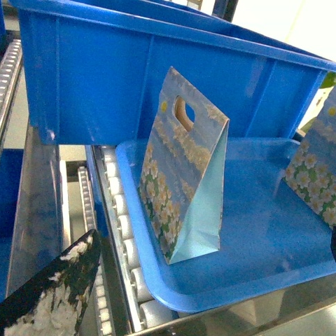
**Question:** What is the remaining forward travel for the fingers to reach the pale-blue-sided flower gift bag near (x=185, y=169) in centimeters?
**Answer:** about 13.8cm

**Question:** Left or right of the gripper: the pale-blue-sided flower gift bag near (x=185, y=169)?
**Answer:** left

